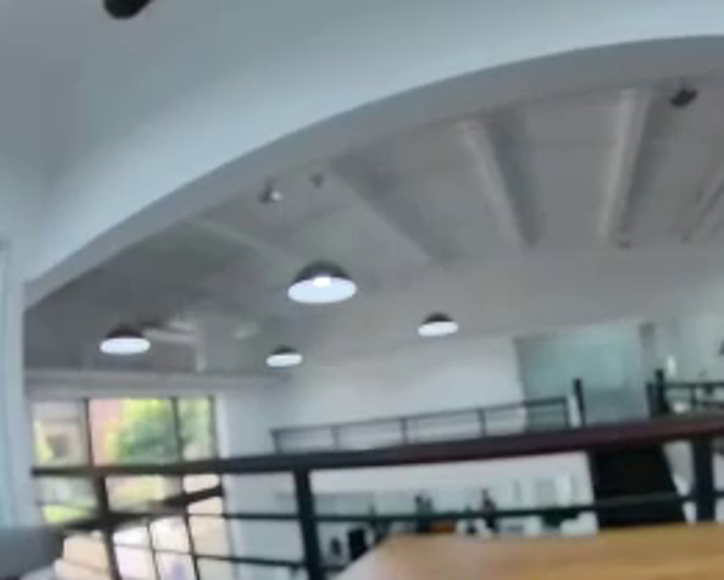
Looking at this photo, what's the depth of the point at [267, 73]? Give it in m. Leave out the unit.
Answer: 1.82
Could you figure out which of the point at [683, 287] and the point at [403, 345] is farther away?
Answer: point at [403, 345]
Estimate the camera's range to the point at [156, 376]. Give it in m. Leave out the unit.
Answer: 5.95
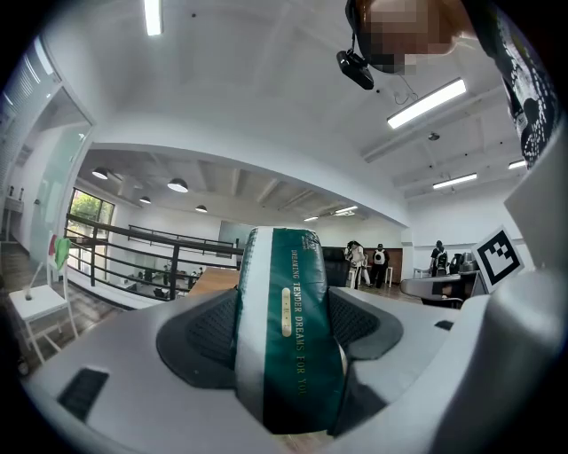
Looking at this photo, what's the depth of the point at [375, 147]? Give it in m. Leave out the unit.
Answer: 2.59
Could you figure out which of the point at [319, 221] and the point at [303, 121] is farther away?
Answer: point at [319, 221]
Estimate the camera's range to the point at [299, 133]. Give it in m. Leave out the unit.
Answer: 2.18
